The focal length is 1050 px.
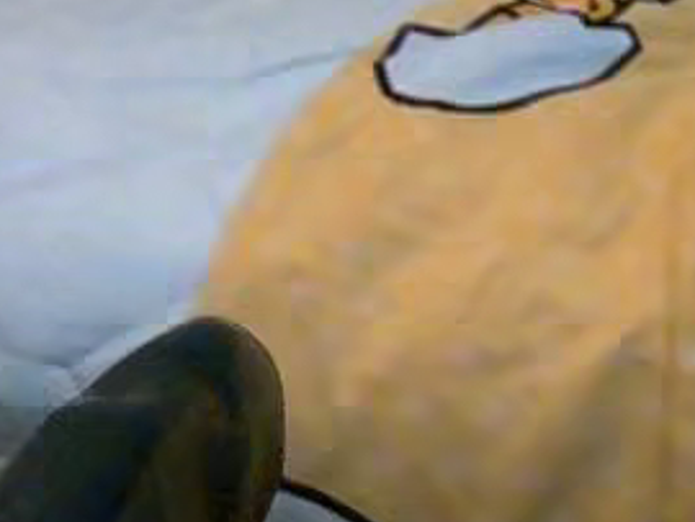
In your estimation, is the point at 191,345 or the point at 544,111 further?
the point at 544,111

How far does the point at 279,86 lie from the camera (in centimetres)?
61.2

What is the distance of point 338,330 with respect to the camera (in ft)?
1.371

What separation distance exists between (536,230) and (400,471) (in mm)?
111

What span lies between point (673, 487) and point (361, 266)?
154 millimetres

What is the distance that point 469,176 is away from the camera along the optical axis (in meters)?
0.448

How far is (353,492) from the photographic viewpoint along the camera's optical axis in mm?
399

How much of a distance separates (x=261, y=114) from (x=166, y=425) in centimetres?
51.3

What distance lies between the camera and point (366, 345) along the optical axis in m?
0.410

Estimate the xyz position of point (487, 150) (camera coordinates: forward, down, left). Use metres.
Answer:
(0.457, -0.048, -0.062)

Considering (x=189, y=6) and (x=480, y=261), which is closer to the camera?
(x=480, y=261)

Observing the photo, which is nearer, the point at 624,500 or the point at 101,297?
the point at 624,500

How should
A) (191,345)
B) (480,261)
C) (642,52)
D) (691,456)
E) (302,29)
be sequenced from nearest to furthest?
(191,345), (691,456), (480,261), (642,52), (302,29)

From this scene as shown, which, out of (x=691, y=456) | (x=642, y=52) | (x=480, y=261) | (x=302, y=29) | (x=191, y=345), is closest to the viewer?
(x=191, y=345)

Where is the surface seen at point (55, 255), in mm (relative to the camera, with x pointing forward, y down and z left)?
(501, -2, 128)

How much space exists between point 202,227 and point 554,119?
16.7 centimetres

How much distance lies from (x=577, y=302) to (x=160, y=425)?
1.068ft

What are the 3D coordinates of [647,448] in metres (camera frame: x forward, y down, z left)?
(0.358, 0.067, -0.106)

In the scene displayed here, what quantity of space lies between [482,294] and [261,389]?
310 mm

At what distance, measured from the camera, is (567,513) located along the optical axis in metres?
0.368

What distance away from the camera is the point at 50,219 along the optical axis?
520 mm

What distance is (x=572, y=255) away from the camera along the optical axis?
403mm

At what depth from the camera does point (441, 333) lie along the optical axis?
401 millimetres
